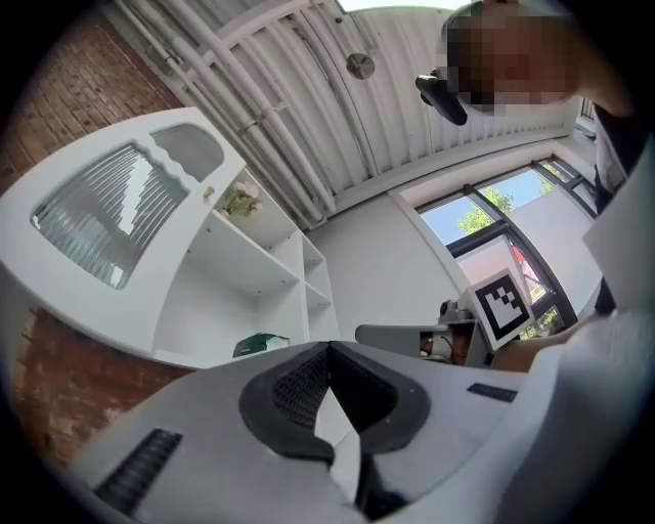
more distant: point 262,334 or point 468,260	Point 468,260.
deeper object, point 332,142 vs point 385,289	Point 332,142.
more remote of point 387,279 and point 412,170	Point 412,170.
